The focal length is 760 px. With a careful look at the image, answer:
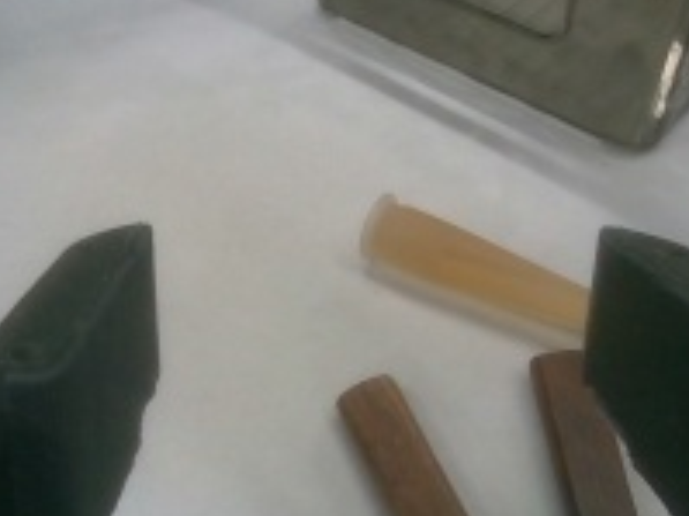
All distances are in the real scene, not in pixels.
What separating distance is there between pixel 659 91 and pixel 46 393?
215 millimetres

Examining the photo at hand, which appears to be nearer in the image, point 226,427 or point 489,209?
point 226,427

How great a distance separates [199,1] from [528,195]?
17.4 centimetres

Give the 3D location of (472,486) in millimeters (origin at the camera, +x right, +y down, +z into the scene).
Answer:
(31, 55, 186)

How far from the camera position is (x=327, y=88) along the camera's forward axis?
283 millimetres

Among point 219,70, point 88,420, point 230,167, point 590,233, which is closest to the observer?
point 88,420

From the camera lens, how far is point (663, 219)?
0.769 ft

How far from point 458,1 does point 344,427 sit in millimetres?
151

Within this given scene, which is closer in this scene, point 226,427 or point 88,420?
point 88,420

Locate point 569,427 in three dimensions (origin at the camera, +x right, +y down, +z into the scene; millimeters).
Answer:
(53, 40, 184)

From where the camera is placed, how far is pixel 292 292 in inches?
8.86

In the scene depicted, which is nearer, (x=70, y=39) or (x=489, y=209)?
(x=489, y=209)

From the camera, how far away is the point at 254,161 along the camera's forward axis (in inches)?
10.28

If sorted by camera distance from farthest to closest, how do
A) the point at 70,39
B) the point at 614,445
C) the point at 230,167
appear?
the point at 70,39 → the point at 230,167 → the point at 614,445

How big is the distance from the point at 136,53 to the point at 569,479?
232 mm

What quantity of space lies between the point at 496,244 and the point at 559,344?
0.124ft

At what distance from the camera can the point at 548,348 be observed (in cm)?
20.9

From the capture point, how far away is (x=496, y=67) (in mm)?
266

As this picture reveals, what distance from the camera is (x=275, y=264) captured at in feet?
0.762

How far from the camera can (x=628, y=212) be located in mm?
237

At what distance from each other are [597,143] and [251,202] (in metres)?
0.118

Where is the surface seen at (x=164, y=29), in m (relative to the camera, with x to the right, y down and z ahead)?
(-0.077, -0.098, 0.315)

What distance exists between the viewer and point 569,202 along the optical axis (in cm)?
24.1
